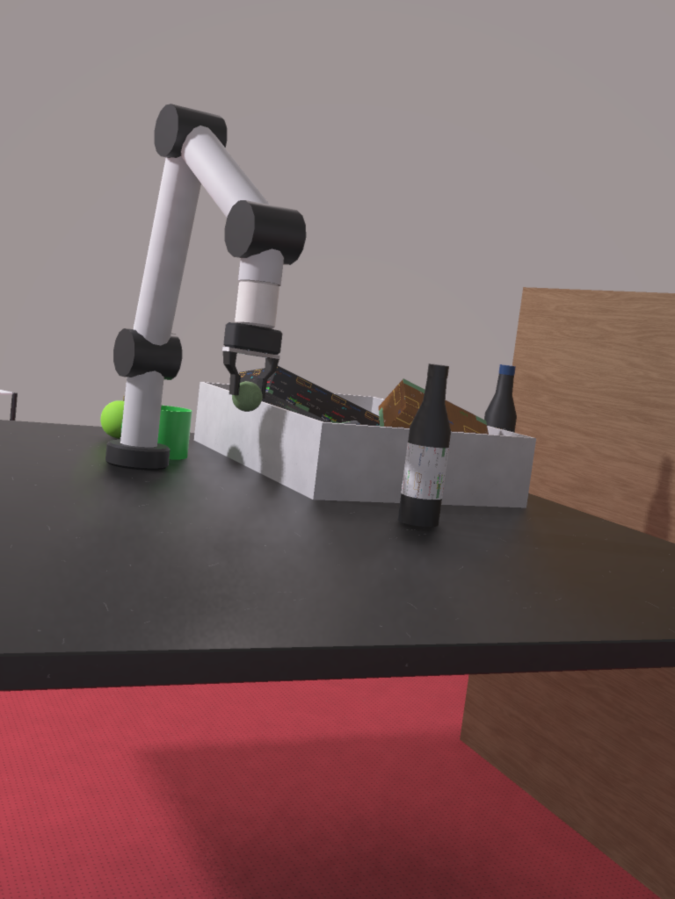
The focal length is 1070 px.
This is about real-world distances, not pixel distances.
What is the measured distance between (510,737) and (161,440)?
3.942ft

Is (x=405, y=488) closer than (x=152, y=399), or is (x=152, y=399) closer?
(x=405, y=488)

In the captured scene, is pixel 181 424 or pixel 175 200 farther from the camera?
pixel 181 424

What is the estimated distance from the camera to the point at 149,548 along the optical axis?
1196 millimetres

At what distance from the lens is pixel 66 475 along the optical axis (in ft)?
5.223

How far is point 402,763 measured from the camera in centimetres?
253.7

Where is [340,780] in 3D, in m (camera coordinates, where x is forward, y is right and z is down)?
(2.404, 0.007, 0.745)

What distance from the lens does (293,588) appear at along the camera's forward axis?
109.6 cm

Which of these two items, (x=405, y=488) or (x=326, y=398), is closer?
(x=405, y=488)

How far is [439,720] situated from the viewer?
2846mm

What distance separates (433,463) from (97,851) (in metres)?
1.034

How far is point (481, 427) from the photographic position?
6.078 ft

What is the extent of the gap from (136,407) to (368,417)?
491 mm

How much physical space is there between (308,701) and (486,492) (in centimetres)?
128.9

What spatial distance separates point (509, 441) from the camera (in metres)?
1.778

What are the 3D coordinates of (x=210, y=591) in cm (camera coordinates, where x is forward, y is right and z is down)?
(104.7, -12.5, 13.9)

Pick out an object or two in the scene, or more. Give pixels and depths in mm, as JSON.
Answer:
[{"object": "ball", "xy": [248, 397], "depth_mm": 1479}]

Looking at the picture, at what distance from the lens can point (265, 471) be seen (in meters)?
1.818
